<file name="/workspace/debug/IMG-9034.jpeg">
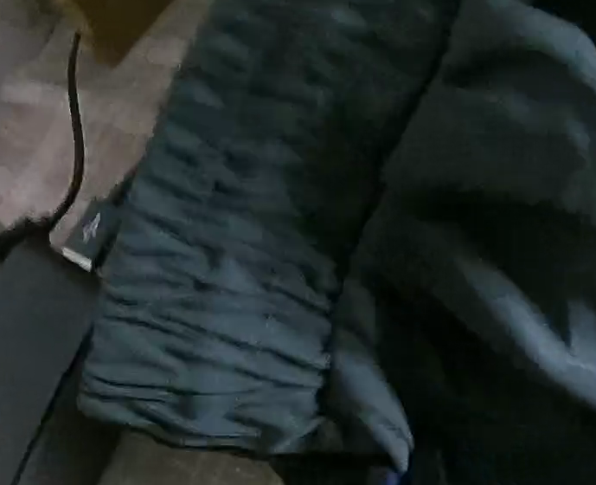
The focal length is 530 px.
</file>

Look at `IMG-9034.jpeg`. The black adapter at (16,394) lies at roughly 10.8 centimeters from the camera.
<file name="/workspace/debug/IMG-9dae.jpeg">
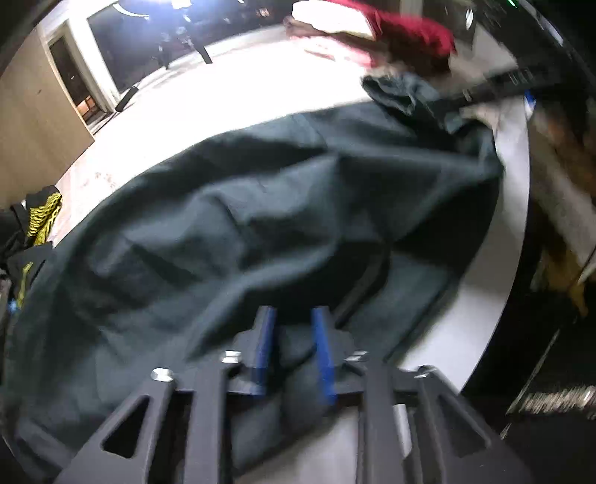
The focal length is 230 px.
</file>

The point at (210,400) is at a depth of 5.2 centimeters.
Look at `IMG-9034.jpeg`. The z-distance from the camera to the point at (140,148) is 17.7 centimeters.
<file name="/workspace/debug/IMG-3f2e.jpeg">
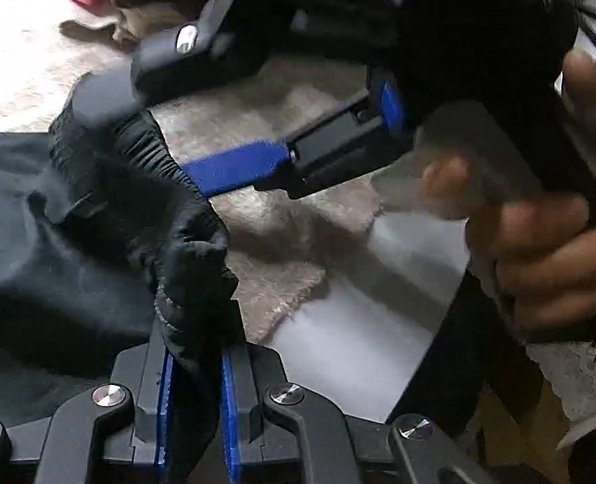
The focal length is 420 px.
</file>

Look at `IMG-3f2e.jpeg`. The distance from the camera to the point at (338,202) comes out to 24.0 centimeters.
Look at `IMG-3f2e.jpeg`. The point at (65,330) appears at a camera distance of 12.0 centimeters.
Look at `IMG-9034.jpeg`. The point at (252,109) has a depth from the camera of 9.5 centimeters.
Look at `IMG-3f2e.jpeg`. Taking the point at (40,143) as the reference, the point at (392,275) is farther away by 7.9 centimeters.
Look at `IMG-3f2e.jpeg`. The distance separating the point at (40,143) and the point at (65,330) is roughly 9.0 centimeters.
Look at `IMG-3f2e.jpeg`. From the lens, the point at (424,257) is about 25.5 centimeters away.
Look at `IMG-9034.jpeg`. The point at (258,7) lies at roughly 9.2 centimeters from the camera.
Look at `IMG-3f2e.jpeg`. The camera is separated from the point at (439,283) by 25.2 centimeters.
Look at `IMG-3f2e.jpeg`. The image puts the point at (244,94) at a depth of 25.1 centimeters.
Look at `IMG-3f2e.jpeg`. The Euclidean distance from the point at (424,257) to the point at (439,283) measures 1.9 centimeters.
